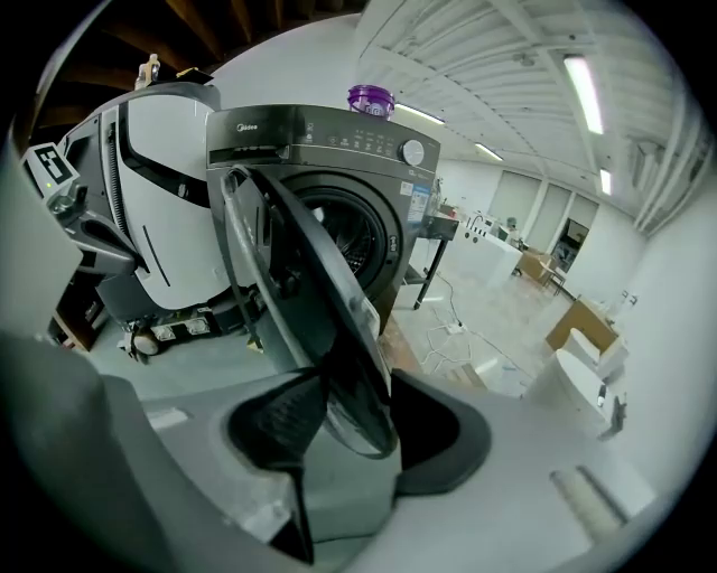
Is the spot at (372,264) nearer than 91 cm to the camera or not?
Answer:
Yes
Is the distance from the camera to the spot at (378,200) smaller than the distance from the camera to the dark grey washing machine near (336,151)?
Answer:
No
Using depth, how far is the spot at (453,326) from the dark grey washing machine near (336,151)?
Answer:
About 152.0 cm.
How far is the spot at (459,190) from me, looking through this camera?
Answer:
About 454.5 cm.
